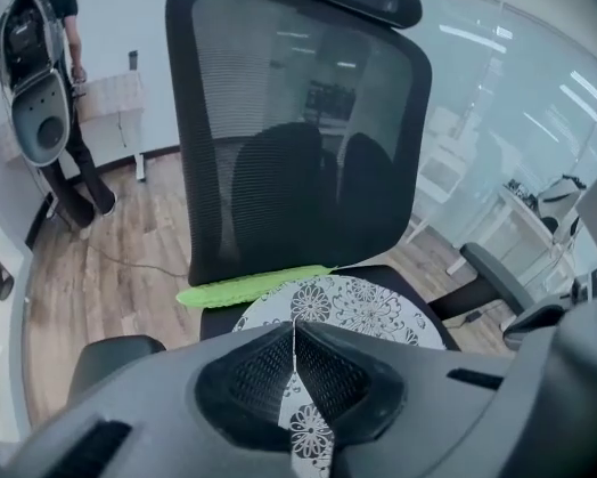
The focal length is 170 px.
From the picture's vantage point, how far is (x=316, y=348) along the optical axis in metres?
0.08

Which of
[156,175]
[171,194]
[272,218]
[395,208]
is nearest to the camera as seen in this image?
[272,218]

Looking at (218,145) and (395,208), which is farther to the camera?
(395,208)

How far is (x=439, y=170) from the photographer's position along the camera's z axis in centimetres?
124.2

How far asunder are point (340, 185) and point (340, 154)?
0.05 metres

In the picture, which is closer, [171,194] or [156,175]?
[171,194]

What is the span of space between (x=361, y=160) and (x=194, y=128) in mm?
259

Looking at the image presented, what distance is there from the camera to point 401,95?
0.25 metres

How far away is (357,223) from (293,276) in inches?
6.61

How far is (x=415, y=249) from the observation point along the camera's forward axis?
1257mm

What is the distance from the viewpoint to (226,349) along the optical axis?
2.67 inches

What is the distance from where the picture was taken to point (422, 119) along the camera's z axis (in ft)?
0.95

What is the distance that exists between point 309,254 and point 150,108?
2087 mm

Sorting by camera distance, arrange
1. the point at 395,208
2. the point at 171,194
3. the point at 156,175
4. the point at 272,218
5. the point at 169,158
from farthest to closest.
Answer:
the point at 169,158 → the point at 156,175 → the point at 171,194 → the point at 395,208 → the point at 272,218

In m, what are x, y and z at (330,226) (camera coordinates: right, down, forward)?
(0.061, -0.023, 0.319)

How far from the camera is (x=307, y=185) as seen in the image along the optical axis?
0.26 m

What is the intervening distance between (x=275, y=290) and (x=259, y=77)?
337mm

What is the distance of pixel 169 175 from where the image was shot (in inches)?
50.86

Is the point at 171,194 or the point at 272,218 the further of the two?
the point at 171,194

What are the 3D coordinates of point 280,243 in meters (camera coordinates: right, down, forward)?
(-0.030, 0.008, 0.293)

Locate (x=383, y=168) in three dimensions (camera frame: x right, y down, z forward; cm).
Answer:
(16.3, -13.4, 30.0)

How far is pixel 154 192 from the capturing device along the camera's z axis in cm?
110.4

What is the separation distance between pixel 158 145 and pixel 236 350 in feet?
7.36
